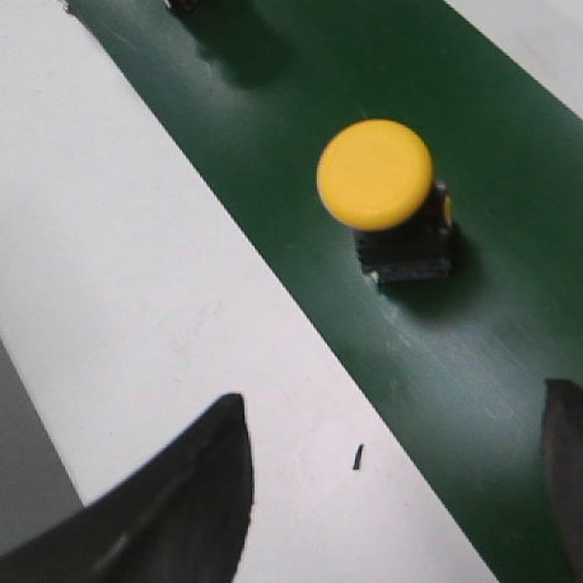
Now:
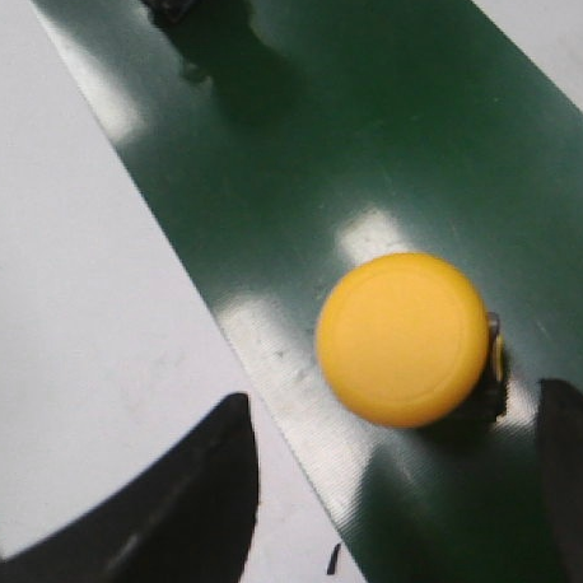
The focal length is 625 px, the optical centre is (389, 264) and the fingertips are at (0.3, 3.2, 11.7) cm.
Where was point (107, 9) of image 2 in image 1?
[135, 3]
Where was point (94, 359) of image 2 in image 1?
[145, 312]
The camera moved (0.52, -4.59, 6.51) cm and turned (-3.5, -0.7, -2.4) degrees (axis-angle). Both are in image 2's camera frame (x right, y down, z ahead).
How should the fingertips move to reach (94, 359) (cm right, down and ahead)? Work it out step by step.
Same point in image 1: (145, 312)
Lens distortion: small
Corrected for the turn = (145, 312) rotated by (3.5, 0.7, 2.4) degrees = (153, 264)
Parallax in y = 264 - 359 = -95 px
Pixels from centre = 264 - 264 = 0 px
Depth = (focal length * move down - pixels from centre * move ahead) / parallax = (625 * (-4.59) - 0 * 6.51) / (-95) = (-2868.75 - 0) / (-95) = -2868.75 / (-95) = 30.2 cm
Right of the camera: about -14.1 cm
Down from the camera: about 4.6 cm
From the fingertips = (right, down, depth) - fingertips = (-14.1, 4.6, 30.2) - (0.3, 3.2, 11.7) = (-14.4, 1.4, 18.5) cm
Would the fingertips close on that exact spot? no
